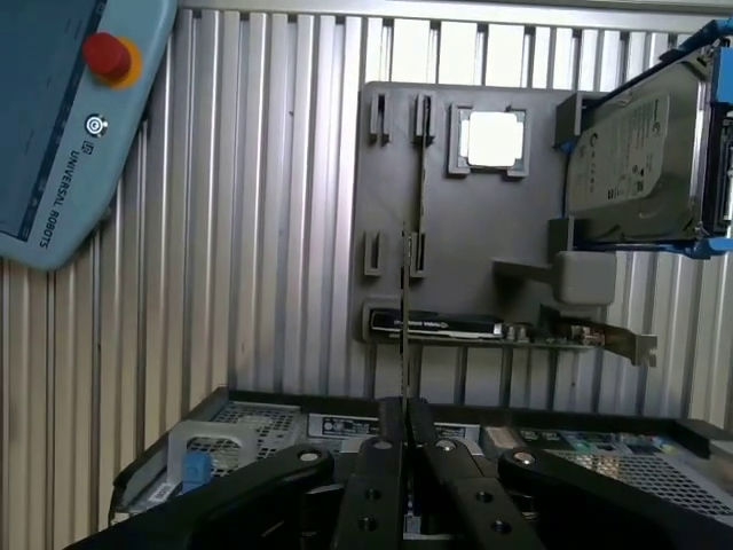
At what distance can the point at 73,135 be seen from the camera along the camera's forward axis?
33.8cm

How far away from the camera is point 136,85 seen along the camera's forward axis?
1.094 ft

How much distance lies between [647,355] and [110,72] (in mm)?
399

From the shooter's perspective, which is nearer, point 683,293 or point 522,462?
point 522,462

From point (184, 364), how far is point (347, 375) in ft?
0.461

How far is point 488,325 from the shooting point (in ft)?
1.008

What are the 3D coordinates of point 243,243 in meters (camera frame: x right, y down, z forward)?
(-0.104, -0.031, 0.382)

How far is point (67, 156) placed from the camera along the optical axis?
1.116 ft

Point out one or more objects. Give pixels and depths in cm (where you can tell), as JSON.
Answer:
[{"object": "ram", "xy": [403, 300]}, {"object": "grey holder plate", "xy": [481, 246], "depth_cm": 37.5}, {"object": "teach pendant", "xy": [57, 127], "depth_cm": 34.0}]

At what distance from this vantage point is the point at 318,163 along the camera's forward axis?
0.380 meters

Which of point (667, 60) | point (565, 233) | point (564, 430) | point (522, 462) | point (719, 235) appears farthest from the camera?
point (564, 430)

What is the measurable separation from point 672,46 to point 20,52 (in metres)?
0.525

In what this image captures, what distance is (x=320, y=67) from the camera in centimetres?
37.5

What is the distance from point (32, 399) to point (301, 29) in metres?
0.393

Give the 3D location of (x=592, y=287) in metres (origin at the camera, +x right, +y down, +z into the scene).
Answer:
(0.121, 0.004, 0.240)

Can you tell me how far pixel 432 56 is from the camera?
378 mm

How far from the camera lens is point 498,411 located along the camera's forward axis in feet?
1.227

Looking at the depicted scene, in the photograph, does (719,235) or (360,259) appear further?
(360,259)
